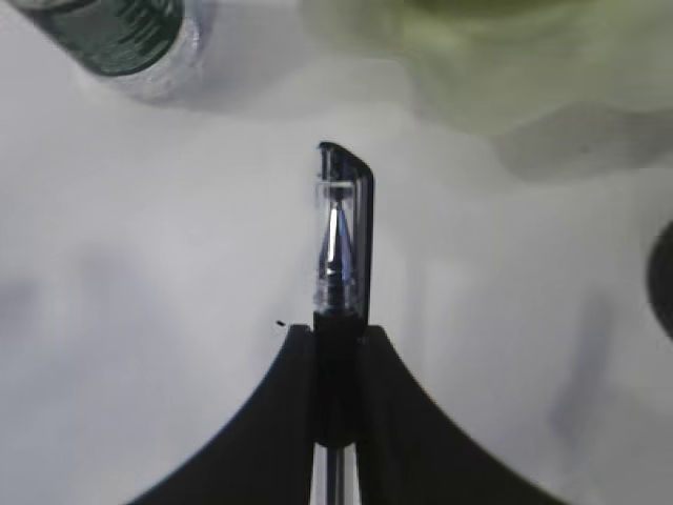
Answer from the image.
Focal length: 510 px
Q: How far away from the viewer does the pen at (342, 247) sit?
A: Roughly 108 millimetres.
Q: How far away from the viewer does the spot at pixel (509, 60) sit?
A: Roughly 259 millimetres.
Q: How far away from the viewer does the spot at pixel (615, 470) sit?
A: Roughly 229 millimetres.
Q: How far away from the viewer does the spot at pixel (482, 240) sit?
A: Roughly 250 millimetres.
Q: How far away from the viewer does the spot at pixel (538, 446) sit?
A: Roughly 234 millimetres.
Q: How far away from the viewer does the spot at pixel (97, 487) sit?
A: Roughly 250 millimetres.
